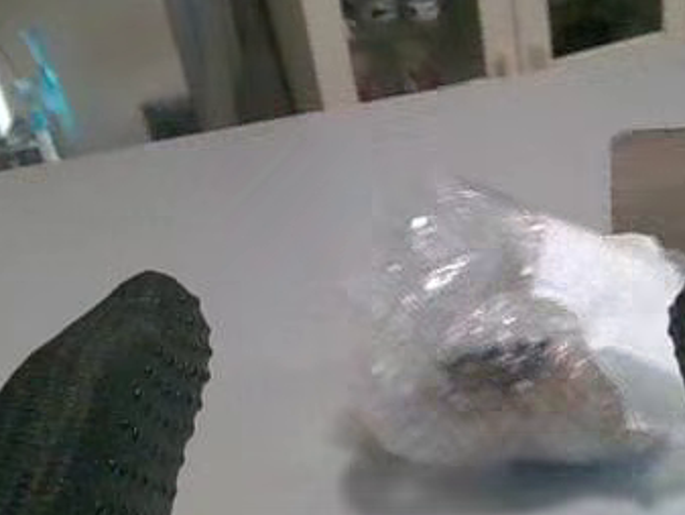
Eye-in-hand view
1. Let me know whether the surface at (127,367) is farther from the camera than 7 inches.
no
2. What distance separates the surface at (667,159) from the camera in inches? Digits only.
11.0
3. From the camera, how far is the surface at (521,383) in inches? Digits only.
7.6
4. How far apart, point to point, are the surface at (521,383) and the surface at (165,481) in inches? Digits only.
4.7
5. If I'm looking through this camera, how far away is the surface at (165,481) in inches? Digits only.
3.6
6. checking depth order, the surface at (677,314) or the surface at (564,377) nearer the camera?
surface at (677,314)
7. Between the surface at (677,314) and the surface at (564,377), what's the distance in inches? Digits only.
3.8
8. Can you tell how far the surface at (566,322) is from the camera in inches? Digits only.
7.7
